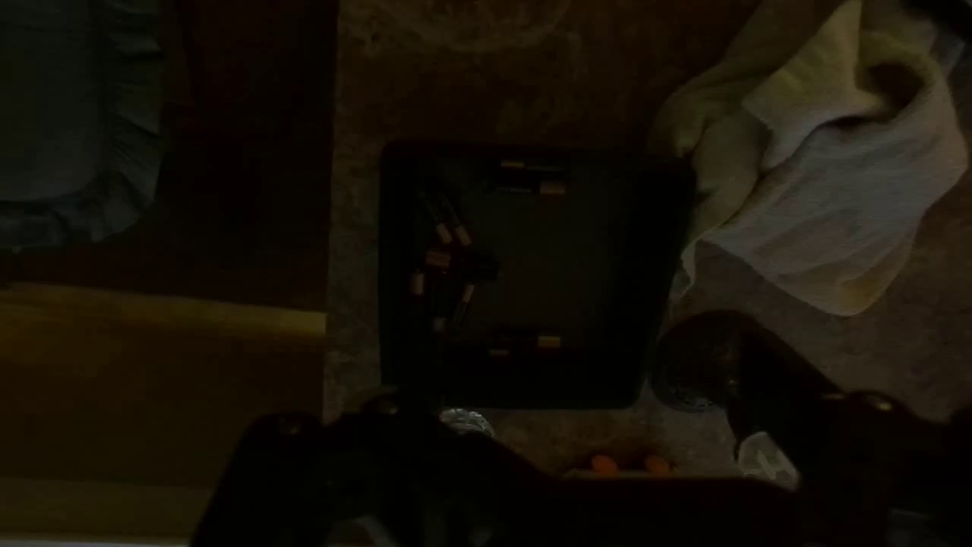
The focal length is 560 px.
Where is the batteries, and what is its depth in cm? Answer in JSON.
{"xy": [551, 188], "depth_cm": 33.6}
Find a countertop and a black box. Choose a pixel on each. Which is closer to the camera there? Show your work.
Countertop: at (561, 90), depth: about 32.6 cm
Black box: at (569, 259), depth: about 37.0 cm
Depths: 32.6 < 37.0
Answer: countertop
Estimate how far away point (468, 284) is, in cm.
36.5
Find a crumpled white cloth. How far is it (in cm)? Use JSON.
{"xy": [851, 175], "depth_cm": 29.5}
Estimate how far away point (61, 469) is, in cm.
62.2
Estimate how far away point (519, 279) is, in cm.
37.4
